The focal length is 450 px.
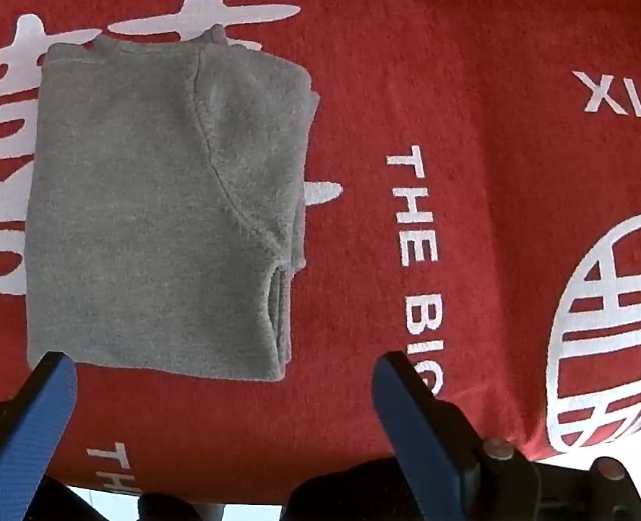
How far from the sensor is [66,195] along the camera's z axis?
287 mm

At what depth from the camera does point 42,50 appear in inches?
14.47

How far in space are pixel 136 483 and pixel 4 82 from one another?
44.3cm

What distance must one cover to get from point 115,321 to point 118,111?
0.166 metres

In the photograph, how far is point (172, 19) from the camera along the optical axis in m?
0.382

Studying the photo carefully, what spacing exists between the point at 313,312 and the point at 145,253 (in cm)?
14.0

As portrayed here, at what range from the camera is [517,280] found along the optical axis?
1.273 ft

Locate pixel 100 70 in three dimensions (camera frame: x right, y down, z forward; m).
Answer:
(-0.185, -0.167, 0.324)

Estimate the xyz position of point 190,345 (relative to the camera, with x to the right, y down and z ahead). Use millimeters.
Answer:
(-89, 60, 296)

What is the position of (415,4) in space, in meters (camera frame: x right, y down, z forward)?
(0.117, -0.271, 0.417)

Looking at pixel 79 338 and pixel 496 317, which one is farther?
pixel 496 317

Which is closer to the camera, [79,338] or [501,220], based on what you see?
[79,338]

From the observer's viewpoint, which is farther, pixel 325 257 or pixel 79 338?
pixel 325 257

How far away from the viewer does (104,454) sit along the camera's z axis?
1.126ft

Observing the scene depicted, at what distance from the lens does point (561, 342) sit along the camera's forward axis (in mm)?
379

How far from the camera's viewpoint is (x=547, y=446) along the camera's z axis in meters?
0.396

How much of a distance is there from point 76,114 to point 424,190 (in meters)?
0.301

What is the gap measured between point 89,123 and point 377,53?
27.5cm

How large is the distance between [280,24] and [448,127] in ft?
0.623

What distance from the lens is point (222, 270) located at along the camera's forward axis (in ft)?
0.980

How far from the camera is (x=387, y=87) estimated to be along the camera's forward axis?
1.287ft
